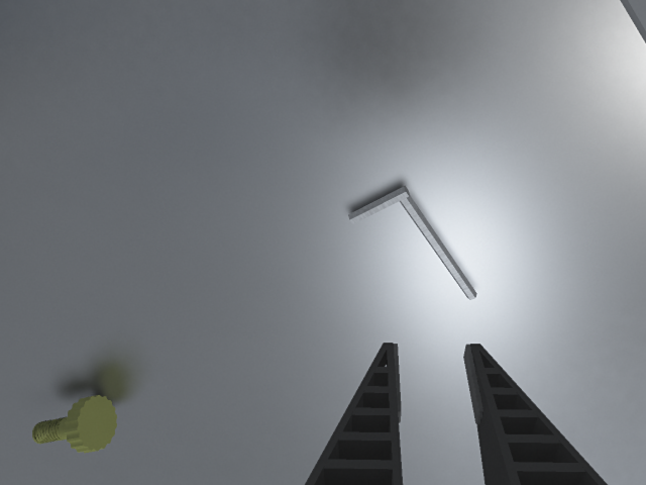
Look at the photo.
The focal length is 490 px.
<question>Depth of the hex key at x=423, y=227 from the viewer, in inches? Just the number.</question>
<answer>7.4</answer>
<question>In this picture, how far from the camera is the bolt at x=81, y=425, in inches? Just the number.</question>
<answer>10.4</answer>
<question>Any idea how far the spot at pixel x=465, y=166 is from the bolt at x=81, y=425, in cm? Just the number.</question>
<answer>23.3</answer>
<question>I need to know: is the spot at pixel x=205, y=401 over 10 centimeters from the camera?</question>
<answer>Yes.</answer>
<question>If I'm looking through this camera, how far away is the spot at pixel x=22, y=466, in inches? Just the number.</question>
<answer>13.6</answer>
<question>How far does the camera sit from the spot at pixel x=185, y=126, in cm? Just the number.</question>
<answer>17.4</answer>
